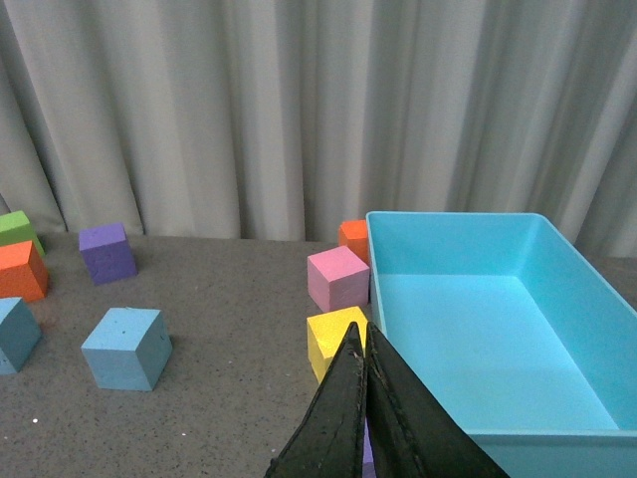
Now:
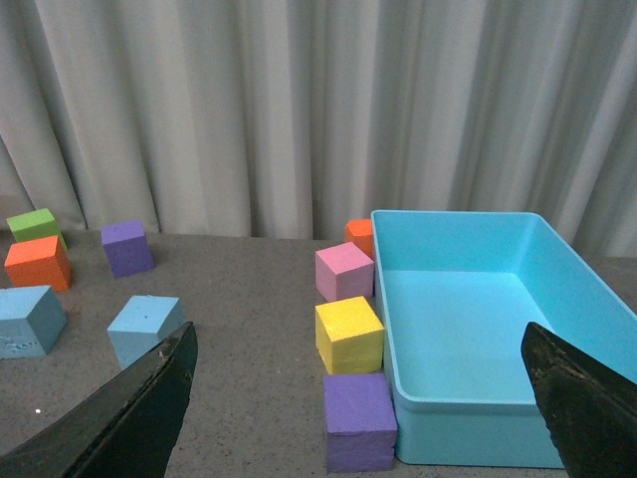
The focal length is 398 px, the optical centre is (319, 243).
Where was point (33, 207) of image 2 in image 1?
[8, 209]
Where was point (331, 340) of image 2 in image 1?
[324, 356]
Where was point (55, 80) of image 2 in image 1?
[26, 73]
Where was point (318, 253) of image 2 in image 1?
[310, 258]
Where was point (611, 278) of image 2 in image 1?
[617, 280]
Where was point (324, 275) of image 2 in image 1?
[317, 282]
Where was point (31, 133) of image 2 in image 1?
[2, 131]
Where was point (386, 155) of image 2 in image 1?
[381, 152]
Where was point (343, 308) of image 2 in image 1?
[337, 319]
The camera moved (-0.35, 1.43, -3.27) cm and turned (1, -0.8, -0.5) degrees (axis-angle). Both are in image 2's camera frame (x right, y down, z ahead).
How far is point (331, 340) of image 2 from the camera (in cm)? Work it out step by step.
Same point in image 1: (324, 356)
Lens distortion: small
With the camera's turn undone = (324, 356) rotated by (-1, 0.8, 0.5) degrees = (329, 364)
Shift in y = 364 - 340 = 24 px
Pixels from centre = 364 - 243 = 121 px
Depth = (focal length * move down - pixels from centre * move ahead) / shift = (398 * 1.43 - 121 * (-3.27)) / 24 = (569.14 - (-395.67)) / 24 = 964.81 / 24 = 40.2 cm
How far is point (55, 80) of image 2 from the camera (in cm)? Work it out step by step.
Same point in image 1: (26, 73)
Lens distortion: small
With the camera's turn undone = (26, 73) rotated by (-1, 0.8, 0.5) degrees = (38, 80)
Shift in x = 38 - 55 = -17 px
Pixels from centre = 38 - 319 = -281 px
Depth = (focal length * move right - pixels from centre * move ahead) / shift = (398 * (-0.35) - (-281) * (-3.27)) / (-17) = (-139.3 - 918.87) / (-17) = -1058.17 / (-17) = 62.2 cm
